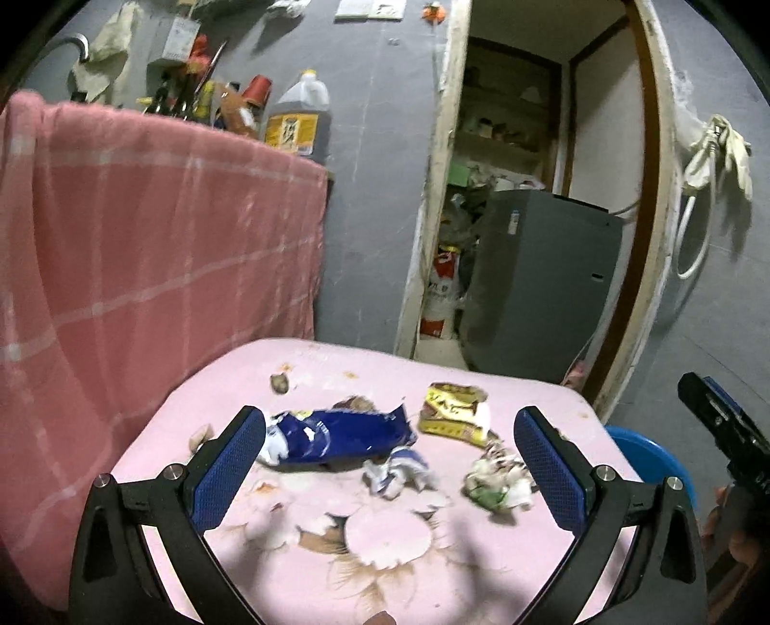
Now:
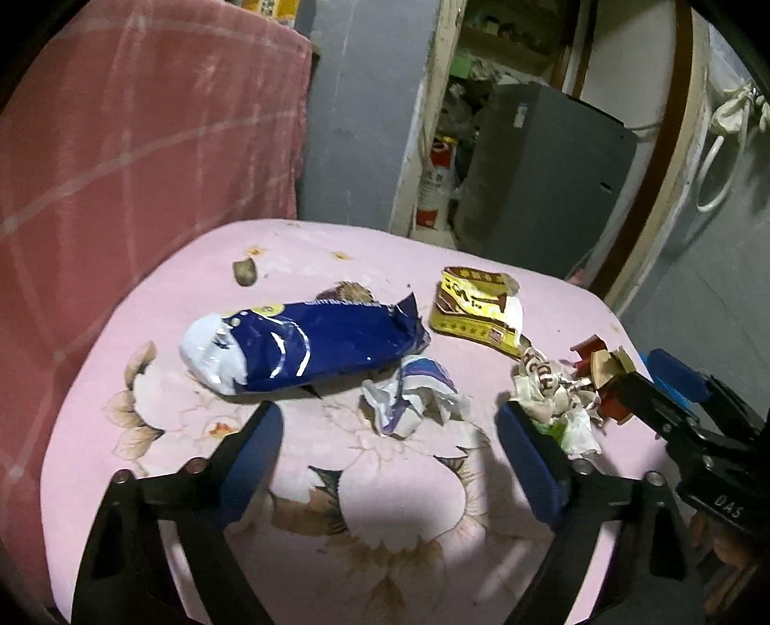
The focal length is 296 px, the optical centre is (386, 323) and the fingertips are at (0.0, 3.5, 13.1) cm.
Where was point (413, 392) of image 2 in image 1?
[394, 468]
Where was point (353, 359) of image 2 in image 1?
[359, 448]
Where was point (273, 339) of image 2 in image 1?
[304, 432]
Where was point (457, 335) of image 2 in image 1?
[438, 434]
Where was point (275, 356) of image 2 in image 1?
[306, 443]
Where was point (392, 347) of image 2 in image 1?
[386, 441]
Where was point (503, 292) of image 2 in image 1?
[475, 400]
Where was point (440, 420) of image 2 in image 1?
[417, 489]
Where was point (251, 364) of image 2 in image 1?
[291, 447]
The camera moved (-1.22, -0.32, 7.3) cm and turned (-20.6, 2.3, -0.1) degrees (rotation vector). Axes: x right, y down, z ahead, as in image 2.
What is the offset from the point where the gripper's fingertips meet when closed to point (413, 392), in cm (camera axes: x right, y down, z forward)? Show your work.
Match in image 1: (394, 468)
Lens distortion: too large to triangulate
Depth ≈ 12.1 cm
Right of the camera = (x - centre x) · depth / focal length = (413 - 386) · 12.1 / 296 = 1.1 cm
Down from the camera = (y - centre y) · depth / focal length = (392 - 323) · 12.1 / 296 = 2.8 cm
Offset = (right, down, depth) - fingertips = (1.1, 2.8, 12.1) - (0.0, 3.5, 13.1) = (1.1, -0.7, -1.0) cm
Between the fingers? yes
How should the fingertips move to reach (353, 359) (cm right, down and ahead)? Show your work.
Match in image 1: (359, 448)
Lens distortion: too large to triangulate
Depth ≈ 13.4 cm
Right of the camera = (x - centre x) · depth / focal length = (353 - 386) · 13.4 / 296 = -1.5 cm
Down from the camera = (y - centre y) · depth / focal length = (359 - 323) · 13.4 / 296 = 1.6 cm
Offset = (right, down, depth) - fingertips = (-1.5, 1.6, 13.4) - (0.0, 3.5, 13.1) = (-1.5, -1.9, 0.3) cm
Between the fingers? maybe
